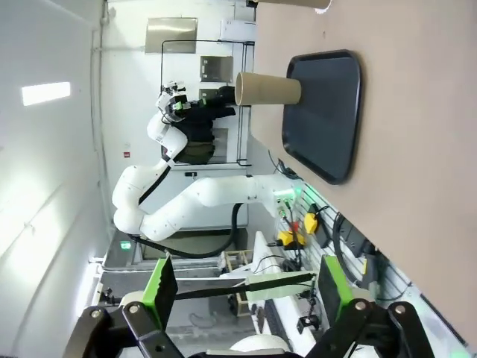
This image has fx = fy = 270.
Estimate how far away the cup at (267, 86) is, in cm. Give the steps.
Physical size ≈ 7.1 cm
Edge pixels: (267, 75), (267, 104)
Apparent size = 104 - 75 = 29 px
Distance = focal length · physical size / apparent size = 270 · 7.1 / 29 = 66.1 cm
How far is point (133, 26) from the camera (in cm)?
356.6
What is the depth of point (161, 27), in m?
3.658
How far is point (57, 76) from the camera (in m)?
2.399
